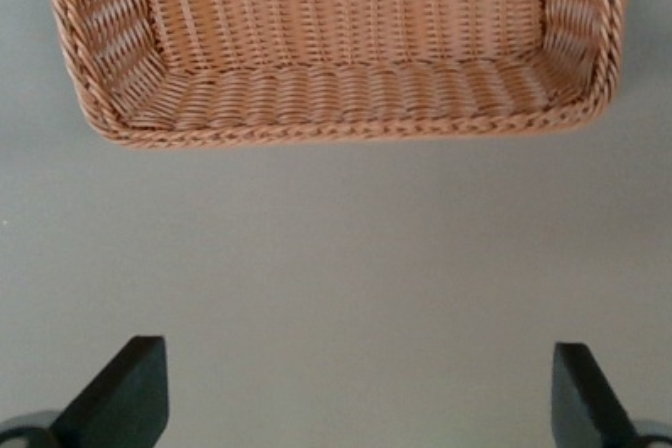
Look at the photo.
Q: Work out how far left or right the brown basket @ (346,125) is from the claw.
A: Estimate: 2.7cm to the left.
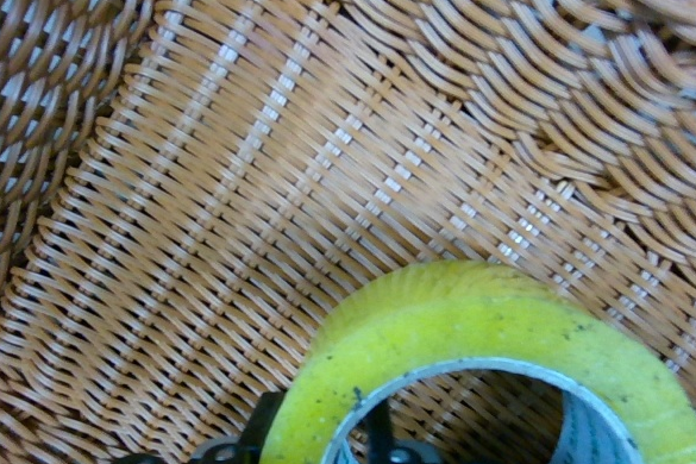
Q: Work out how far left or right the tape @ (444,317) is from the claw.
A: Estimate: 3.1cm to the right.
